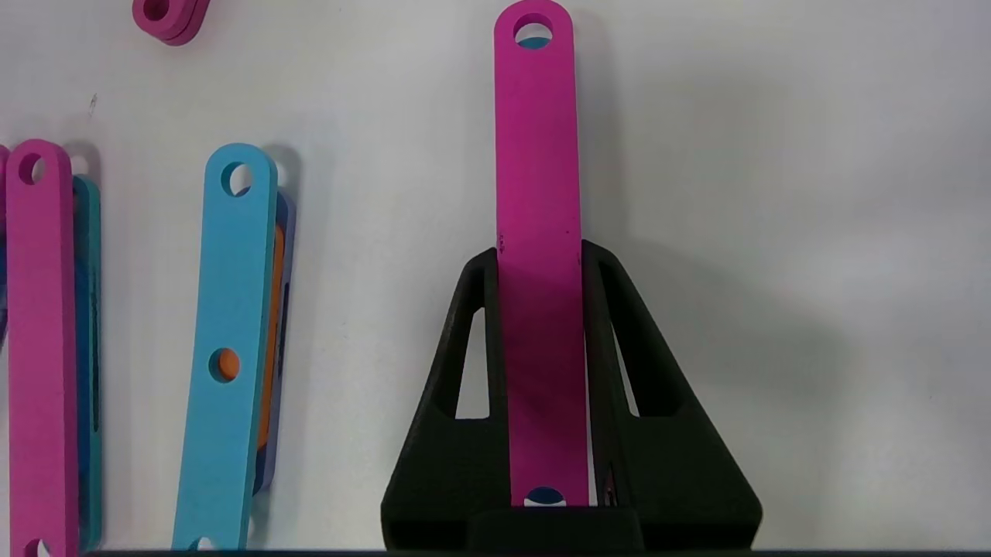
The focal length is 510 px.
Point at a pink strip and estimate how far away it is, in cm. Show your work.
Pixel: (539, 154)
Endpoints: (497, 256), (581, 251)
Size in pixels = sqrt((581 - 497)^2 + (256 - 251)^2) = 84 px
Real size ≈ 2.0 cm
Distance from the camera = focal length * real size / size in pixels = 510 * 2.0 / 84 = 12.1 cm
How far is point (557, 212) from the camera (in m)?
0.122
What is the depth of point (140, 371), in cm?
15.2
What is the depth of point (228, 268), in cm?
13.4
